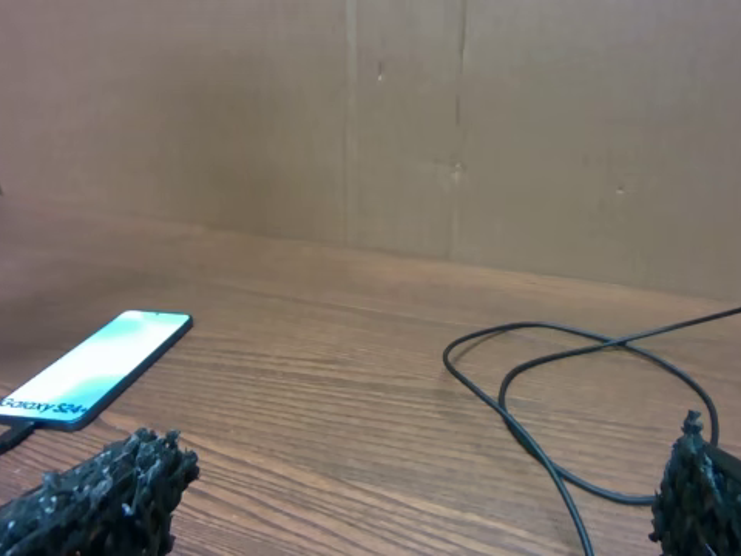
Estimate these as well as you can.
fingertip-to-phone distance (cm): 40.9
